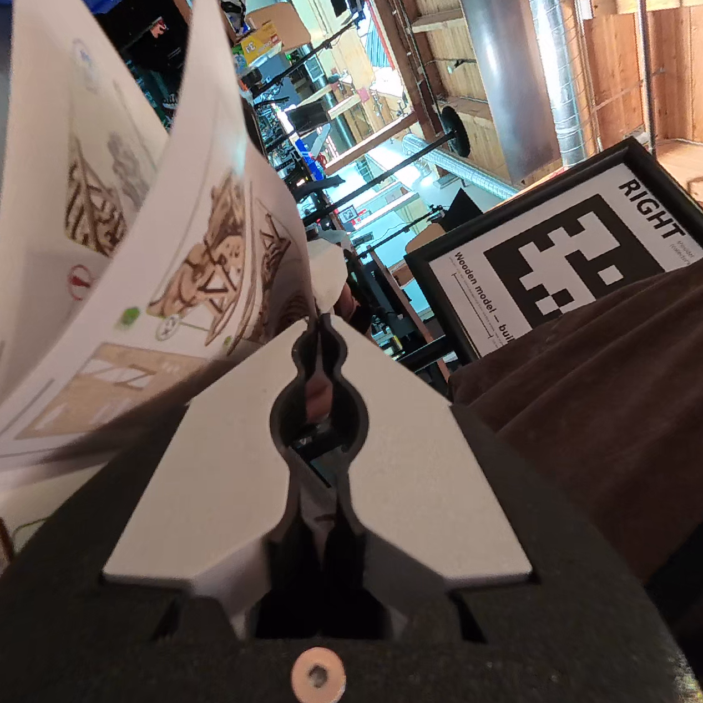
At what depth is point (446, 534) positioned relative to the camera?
70 mm

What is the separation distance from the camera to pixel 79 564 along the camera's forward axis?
62mm

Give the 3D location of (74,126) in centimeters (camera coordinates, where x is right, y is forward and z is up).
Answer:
(-4.7, 7.4, 3.7)

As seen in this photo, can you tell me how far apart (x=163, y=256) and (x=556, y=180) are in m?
0.626

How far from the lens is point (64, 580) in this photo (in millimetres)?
60

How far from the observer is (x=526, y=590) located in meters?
0.063

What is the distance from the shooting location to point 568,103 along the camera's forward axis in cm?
356.2

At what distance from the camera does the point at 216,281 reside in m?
0.097

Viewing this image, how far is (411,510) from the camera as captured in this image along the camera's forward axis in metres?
0.073

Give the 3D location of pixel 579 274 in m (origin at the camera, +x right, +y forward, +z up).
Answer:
(0.266, 0.548, 0.087)

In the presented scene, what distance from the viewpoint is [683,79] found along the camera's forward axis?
346.4 centimetres

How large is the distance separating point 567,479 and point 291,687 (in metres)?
0.282

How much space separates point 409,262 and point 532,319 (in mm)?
174

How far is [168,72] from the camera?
86.01 inches

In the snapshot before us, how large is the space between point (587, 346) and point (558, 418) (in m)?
0.070

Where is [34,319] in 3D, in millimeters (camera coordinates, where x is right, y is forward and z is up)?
(-53, 72, 5)

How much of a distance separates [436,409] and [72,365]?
0.071 meters
